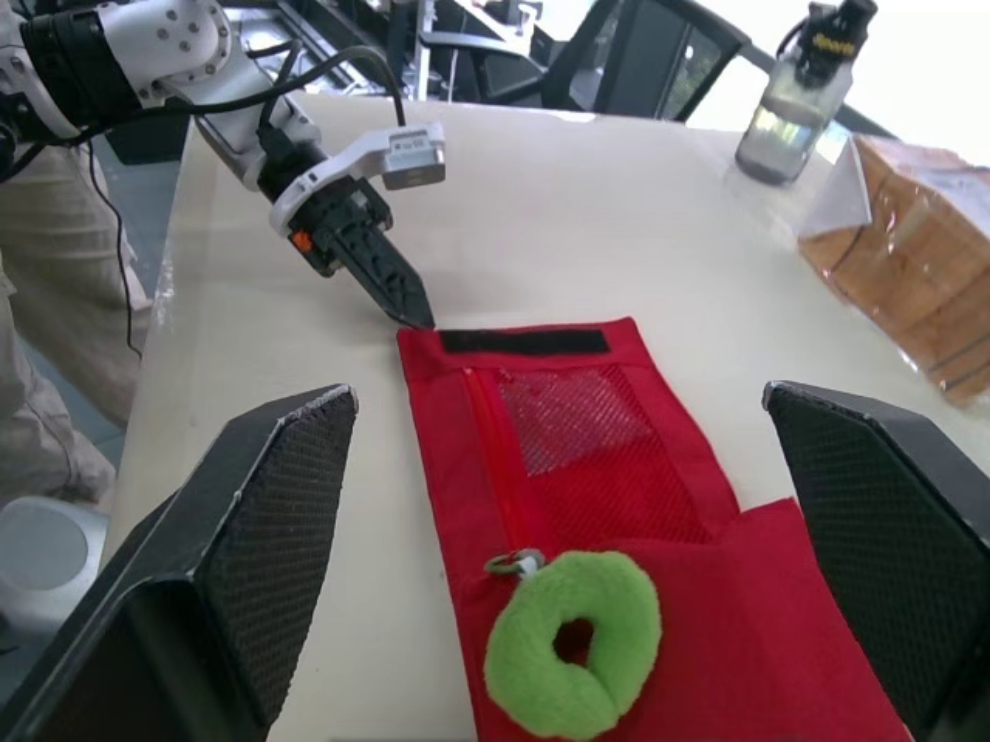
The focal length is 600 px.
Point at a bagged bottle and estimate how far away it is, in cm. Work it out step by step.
Pixel: (809, 84)
Endpoints: (772, 72), (842, 101)
Apparent size = sqrt((842 - 772)**2 + (101 - 72)**2) = 76 px
Real size ~ 8.3 cm
Distance = focal length * real size / apparent size = 600 * 8.3 / 76 = 65.5 cm
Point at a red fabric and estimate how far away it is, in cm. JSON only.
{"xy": [554, 455], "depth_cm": 35.5}
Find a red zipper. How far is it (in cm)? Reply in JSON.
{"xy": [497, 447], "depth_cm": 35.2}
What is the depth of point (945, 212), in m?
0.487
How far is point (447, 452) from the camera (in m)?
0.347
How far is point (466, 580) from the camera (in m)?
0.292
